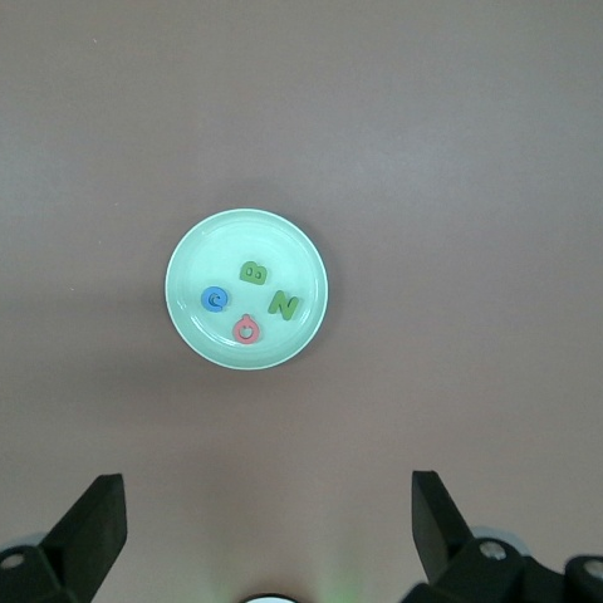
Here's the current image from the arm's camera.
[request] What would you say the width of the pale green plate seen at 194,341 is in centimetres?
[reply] 20.0 centimetres
